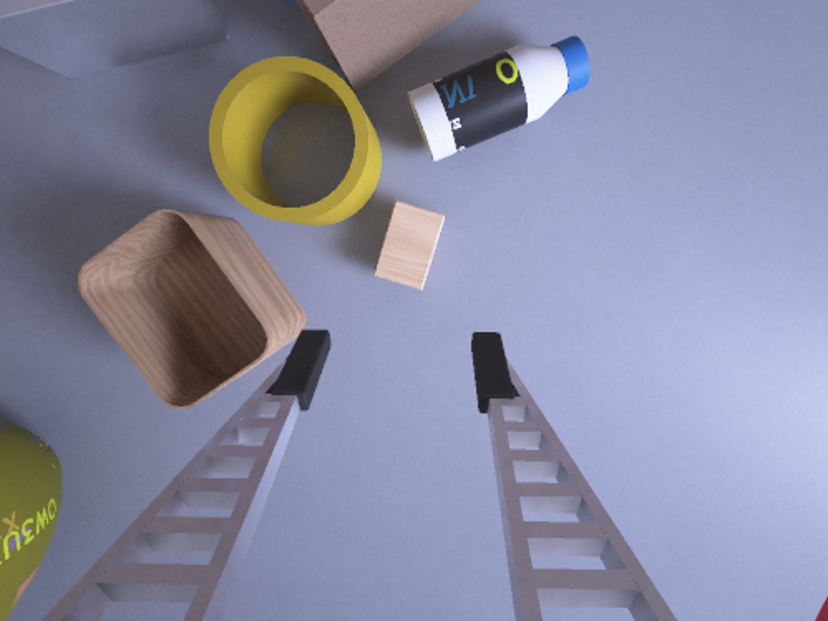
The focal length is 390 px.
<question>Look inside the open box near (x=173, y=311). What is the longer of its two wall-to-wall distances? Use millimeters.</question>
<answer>98 mm</answer>
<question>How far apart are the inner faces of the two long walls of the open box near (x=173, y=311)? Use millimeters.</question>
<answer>73 mm</answer>
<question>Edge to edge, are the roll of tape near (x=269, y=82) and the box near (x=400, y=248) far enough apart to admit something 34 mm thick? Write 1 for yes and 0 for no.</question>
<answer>0</answer>
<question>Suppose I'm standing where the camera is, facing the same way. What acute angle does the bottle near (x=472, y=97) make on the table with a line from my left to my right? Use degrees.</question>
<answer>22 deg</answer>
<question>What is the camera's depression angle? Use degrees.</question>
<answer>80 deg</answer>
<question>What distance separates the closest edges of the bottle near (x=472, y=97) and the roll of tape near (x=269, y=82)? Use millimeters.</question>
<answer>28 mm</answer>
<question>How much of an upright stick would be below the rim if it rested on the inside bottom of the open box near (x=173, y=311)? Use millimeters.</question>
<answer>58 mm</answer>
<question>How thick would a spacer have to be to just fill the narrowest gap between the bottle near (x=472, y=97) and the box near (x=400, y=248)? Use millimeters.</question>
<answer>30 mm</answer>
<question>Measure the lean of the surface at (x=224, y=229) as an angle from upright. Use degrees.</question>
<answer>0 deg</answer>
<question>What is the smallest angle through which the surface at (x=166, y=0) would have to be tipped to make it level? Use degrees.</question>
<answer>90 deg</answer>
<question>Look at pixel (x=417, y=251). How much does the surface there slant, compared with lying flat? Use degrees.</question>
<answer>0 deg</answer>
